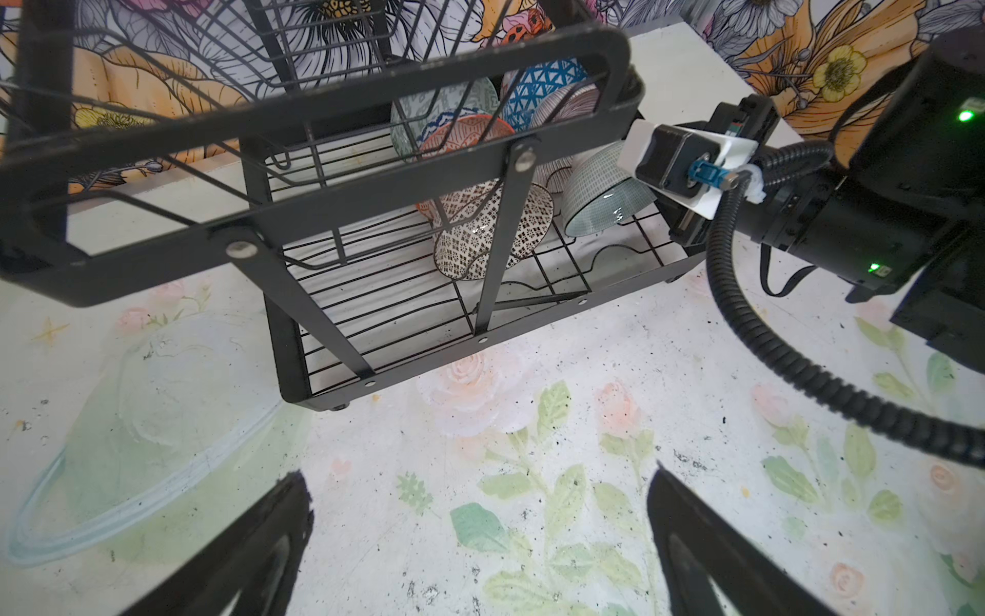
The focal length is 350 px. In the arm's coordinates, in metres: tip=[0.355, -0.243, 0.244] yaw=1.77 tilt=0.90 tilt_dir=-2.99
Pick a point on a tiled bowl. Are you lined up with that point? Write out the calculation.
Tiled bowl: pixel (480, 235)
Where the gripper would land if lowered vertically: (462, 479)
Error right in the picture ≈ 0.015 m
Error up in the picture ≈ 0.215 m
Picture right, in the arm's axes = (cos(yaw), sin(yaw)) = (cos(1.77), sin(1.77)) = (-0.198, 0.980)
Picture up, in the arm's axes = (-sin(yaw), cos(yaw)) = (-0.980, -0.198)
Move = error right · picture right + error up · picture up = 0.015 · (-0.198, 0.980) + 0.215 · (-0.980, -0.198) = (-0.214, -0.028) m
New position = tip + move = (0.355, -0.243) + (-0.214, -0.028) = (0.141, -0.271) m
Distance to move = √((-0.214)² + (-0.028)²) = 0.216 m
Lined up (within 0.02 m)? 0.216 ≥ 0.02, so no
